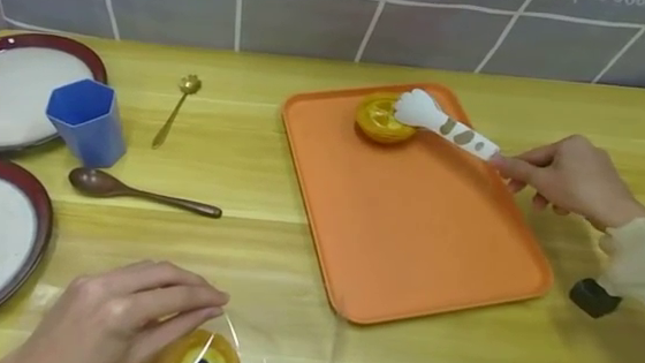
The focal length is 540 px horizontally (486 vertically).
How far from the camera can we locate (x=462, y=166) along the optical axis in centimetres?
60.2

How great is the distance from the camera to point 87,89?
0.503 m

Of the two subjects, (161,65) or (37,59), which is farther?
(161,65)

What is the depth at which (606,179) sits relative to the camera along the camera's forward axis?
1.497ft

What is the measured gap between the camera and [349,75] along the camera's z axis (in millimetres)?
678

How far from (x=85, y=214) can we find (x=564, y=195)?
0.438m

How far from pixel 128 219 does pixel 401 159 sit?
0.970ft

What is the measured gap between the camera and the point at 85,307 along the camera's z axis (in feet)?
1.046

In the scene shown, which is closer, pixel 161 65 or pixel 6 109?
pixel 6 109

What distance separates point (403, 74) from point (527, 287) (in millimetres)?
318

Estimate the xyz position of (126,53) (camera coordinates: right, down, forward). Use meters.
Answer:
(-0.252, -0.183, 0.663)

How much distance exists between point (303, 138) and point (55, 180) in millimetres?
265

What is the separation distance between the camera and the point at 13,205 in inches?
20.20

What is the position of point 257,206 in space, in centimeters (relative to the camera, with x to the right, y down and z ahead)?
(-6.7, 2.8, 55.1)

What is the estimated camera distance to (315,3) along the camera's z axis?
58.5 cm

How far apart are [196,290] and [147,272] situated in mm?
35

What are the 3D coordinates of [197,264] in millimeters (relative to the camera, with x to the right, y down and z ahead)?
(-116, 84, 502)

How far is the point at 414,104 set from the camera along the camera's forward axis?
59.0 centimetres

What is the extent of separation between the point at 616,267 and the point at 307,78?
0.403m

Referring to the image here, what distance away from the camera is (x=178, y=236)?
51.9 cm
